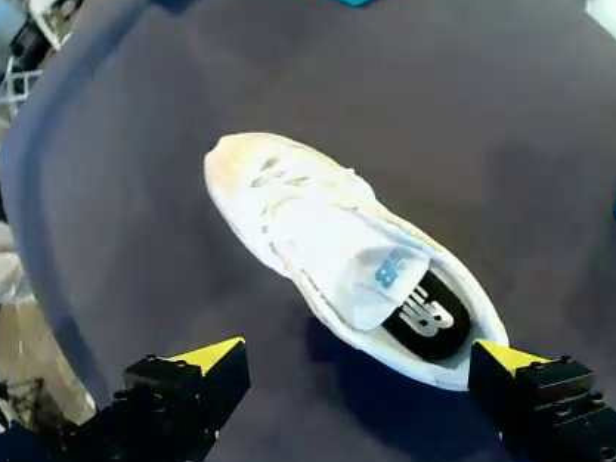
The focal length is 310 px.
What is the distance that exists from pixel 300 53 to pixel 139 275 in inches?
12.37

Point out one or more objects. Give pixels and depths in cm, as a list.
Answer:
- tongue [383, 267]: 18.2 cm
- insole [429, 319]: 22.5 cm

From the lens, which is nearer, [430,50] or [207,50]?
[430,50]

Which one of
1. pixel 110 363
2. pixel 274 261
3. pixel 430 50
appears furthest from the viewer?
pixel 110 363

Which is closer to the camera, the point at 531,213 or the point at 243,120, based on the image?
the point at 531,213

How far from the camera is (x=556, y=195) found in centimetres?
25.2

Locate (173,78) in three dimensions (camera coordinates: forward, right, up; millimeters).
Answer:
(350, -186, 197)

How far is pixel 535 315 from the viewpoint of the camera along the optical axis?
9.56 inches

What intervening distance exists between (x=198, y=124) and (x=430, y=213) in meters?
0.272

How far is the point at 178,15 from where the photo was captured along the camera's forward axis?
1.224 feet

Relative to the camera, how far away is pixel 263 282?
295 mm

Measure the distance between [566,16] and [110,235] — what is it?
73.2 centimetres

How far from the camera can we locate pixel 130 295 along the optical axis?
1.056 ft

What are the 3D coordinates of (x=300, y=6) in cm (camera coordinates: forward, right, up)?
(33.3, -2.3, 29.4)

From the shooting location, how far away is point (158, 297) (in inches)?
12.38

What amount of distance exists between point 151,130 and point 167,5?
10.21 inches

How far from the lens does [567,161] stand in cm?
25.3

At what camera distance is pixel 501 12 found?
28.7cm
